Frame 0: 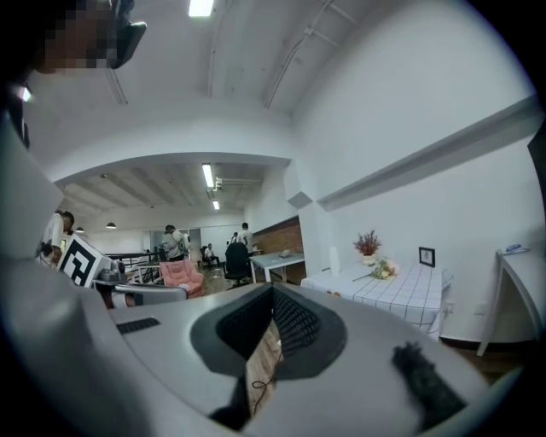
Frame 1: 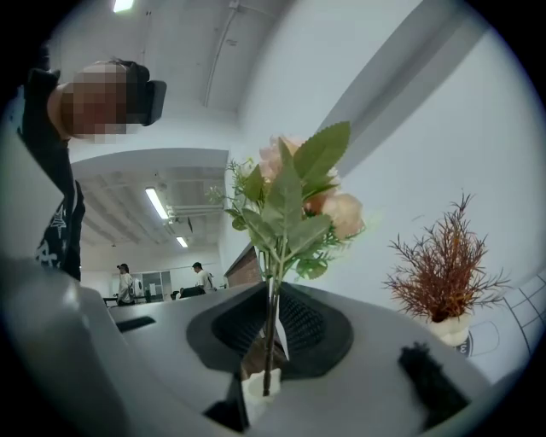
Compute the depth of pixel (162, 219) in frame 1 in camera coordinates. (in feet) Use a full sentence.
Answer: The distance from the camera to pixel (162, 219) in frame 1 is 8.8 feet.
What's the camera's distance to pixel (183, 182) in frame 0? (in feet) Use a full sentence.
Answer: Measured from the camera, pixel (183, 182) in frame 0 is 12.5 feet away.
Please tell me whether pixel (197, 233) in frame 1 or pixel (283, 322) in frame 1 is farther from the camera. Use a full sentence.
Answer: Of pixel (197, 233) in frame 1 and pixel (283, 322) in frame 1, the one sitting further away is pixel (197, 233) in frame 1.
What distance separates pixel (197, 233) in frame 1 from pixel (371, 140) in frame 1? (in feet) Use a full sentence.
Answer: Going straight from pixel (197, 233) in frame 1 to pixel (371, 140) in frame 1 covers 16.9 feet.
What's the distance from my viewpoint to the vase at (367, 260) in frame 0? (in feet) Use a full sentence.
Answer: From where the picture was taken, the vase at (367, 260) in frame 0 is about 2.9 feet away.
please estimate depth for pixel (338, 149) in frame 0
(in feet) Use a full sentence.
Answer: From the lens, pixel (338, 149) in frame 0 is about 3.8 feet away.
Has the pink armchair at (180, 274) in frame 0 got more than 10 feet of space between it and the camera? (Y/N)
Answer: N
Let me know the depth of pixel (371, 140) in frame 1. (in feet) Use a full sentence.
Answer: The photo places pixel (371, 140) in frame 1 at a depth of 1.3 feet.
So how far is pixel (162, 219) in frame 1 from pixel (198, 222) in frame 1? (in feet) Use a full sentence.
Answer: Between pixel (162, 219) in frame 1 and pixel (198, 222) in frame 1, the distance is 3.8 feet.
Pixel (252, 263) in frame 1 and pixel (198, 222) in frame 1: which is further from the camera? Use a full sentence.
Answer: Looking at pixel (252, 263) in frame 1 and pixel (198, 222) in frame 1, the one further back is pixel (198, 222) in frame 1.
